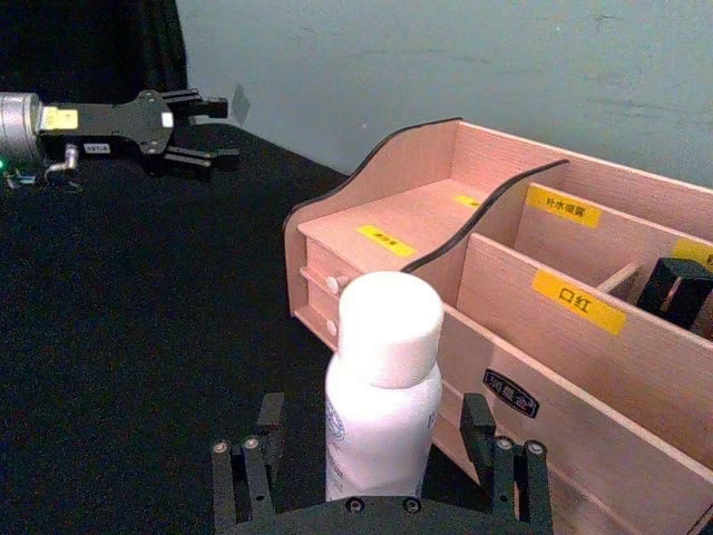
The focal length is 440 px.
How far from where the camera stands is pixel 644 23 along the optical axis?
33.0cm

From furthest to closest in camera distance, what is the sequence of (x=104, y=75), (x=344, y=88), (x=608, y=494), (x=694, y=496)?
1. (x=104, y=75)
2. (x=344, y=88)
3. (x=608, y=494)
4. (x=694, y=496)

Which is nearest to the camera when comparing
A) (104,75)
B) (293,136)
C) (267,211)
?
(267,211)

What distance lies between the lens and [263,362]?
32.2 cm

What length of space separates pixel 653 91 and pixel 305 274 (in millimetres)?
307

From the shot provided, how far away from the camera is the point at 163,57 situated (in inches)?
34.81

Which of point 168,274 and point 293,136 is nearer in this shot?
point 168,274

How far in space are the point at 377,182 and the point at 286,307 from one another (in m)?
0.130

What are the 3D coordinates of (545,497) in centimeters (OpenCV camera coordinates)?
(5.3, 6.4, 12.0)

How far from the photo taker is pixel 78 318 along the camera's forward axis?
35.8 centimetres

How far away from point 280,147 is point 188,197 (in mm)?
238

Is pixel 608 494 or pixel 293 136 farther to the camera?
pixel 293 136

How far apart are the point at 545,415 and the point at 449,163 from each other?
26.6 centimetres

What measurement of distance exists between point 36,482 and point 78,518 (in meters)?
0.039

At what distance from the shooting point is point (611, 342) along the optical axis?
225 millimetres

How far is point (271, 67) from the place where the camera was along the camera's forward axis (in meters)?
0.708

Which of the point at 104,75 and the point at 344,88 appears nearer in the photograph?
the point at 344,88

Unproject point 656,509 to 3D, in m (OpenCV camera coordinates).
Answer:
(0.120, 0.096, 0.172)

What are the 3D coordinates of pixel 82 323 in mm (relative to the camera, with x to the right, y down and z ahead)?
(-219, 45, 353)

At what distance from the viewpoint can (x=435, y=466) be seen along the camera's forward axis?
0.255 meters

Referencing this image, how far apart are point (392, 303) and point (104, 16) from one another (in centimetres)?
94.7

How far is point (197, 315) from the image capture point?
365mm

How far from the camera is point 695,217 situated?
0.272 m
